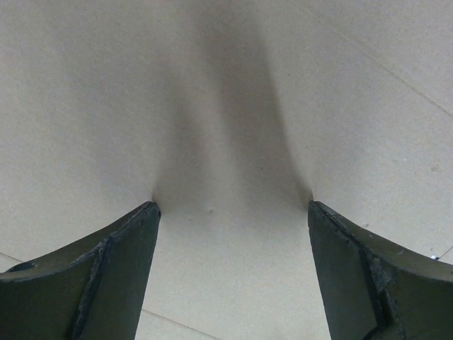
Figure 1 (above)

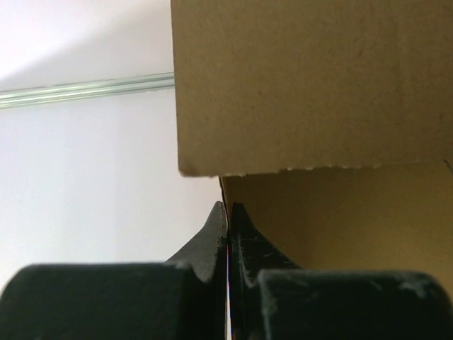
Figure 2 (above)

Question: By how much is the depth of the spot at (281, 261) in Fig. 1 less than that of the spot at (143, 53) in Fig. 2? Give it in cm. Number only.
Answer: 52.9

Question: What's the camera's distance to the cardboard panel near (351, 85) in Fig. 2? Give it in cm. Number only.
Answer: 7.4

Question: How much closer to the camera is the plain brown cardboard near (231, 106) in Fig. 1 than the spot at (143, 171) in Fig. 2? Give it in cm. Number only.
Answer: 61.8

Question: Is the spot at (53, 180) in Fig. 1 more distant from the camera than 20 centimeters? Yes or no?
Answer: No.

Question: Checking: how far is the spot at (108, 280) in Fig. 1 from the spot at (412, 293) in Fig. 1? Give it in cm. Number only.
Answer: 8.0

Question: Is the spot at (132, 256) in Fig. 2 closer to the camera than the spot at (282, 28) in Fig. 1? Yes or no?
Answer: No.

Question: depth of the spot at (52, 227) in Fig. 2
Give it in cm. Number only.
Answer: 71.7

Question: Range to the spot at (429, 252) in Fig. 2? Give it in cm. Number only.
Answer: 18.4

